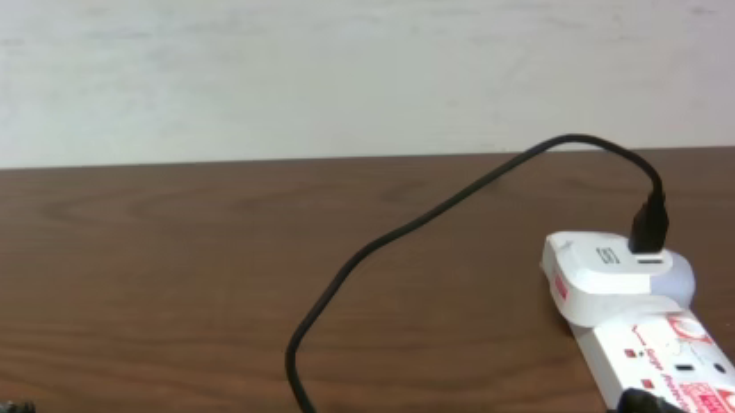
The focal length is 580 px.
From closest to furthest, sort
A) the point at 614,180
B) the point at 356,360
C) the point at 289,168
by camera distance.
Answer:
the point at 356,360
the point at 614,180
the point at 289,168

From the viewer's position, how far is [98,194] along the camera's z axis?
1.859ft

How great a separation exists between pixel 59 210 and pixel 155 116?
0.457 ft

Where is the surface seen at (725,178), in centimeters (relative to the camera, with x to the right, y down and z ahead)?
(30.8, -2.3, 53.7)

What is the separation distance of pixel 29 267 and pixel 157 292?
0.427 ft

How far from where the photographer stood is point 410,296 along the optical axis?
401 mm

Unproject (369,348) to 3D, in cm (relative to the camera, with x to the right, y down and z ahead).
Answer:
(0.0, 8.8, 35.6)

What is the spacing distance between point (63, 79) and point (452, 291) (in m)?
0.46

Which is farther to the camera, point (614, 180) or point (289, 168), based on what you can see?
point (289, 168)

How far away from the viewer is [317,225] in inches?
19.38

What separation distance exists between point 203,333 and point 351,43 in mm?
326

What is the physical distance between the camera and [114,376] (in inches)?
13.29

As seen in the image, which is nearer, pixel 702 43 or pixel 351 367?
pixel 351 367

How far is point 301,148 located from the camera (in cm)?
62.0

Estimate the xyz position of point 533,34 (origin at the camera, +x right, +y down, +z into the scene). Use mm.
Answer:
(152, -160, 570)

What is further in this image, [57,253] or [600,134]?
[600,134]

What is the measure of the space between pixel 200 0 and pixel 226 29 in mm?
35

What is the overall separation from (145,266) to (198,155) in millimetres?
203

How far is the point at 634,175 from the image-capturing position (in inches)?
21.67

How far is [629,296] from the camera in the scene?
32.1cm

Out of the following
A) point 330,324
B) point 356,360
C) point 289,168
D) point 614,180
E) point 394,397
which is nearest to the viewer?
point 394,397

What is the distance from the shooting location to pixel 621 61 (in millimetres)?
583

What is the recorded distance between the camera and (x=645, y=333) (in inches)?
12.79
